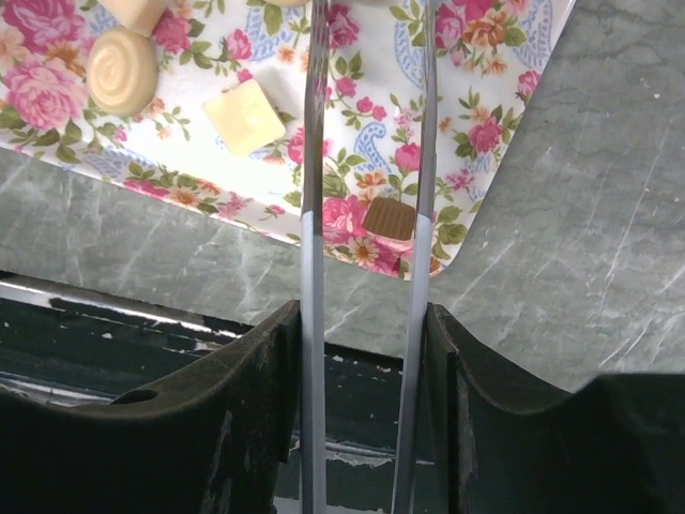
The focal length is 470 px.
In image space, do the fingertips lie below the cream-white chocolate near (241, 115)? yes
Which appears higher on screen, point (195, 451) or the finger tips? the finger tips
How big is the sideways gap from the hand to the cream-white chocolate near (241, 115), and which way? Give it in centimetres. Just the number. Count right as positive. -5.7
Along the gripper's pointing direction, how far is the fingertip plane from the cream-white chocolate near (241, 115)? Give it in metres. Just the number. 0.093
